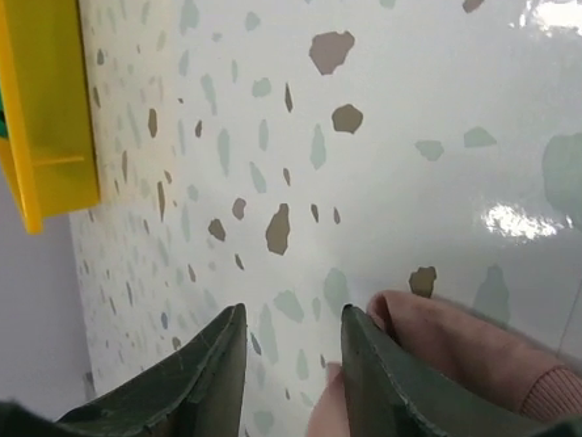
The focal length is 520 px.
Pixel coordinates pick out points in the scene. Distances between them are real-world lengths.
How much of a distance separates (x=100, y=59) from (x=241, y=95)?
215 mm

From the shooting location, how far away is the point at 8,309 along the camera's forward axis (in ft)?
2.20

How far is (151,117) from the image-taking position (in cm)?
30.0

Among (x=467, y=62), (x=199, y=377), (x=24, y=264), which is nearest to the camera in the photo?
(x=199, y=377)

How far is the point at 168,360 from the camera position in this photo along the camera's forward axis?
9.9 centimetres

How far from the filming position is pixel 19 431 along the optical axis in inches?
1.36

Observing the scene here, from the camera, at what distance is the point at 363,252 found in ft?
0.50

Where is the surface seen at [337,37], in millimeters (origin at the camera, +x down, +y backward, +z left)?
(-51, -149, -13)

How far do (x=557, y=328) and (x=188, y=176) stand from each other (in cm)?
20.0

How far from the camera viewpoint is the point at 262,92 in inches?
7.43

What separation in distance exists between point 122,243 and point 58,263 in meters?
0.32

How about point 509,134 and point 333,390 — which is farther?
point 333,390

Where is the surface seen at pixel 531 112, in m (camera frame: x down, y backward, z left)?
(-0.021, -0.102, -0.047)

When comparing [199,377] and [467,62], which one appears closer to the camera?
[199,377]

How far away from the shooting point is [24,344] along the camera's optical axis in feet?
2.28

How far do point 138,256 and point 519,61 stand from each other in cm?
32.5

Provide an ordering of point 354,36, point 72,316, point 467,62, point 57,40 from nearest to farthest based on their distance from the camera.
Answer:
point 467,62 < point 354,36 < point 57,40 < point 72,316

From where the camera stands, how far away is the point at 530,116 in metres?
0.10

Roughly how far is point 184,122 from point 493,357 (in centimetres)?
19.3

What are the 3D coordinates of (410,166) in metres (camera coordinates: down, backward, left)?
(-0.013, -0.132, -0.031)

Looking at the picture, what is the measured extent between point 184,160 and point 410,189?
0.16 meters

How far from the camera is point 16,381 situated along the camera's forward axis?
709 millimetres

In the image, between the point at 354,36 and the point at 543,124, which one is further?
the point at 354,36
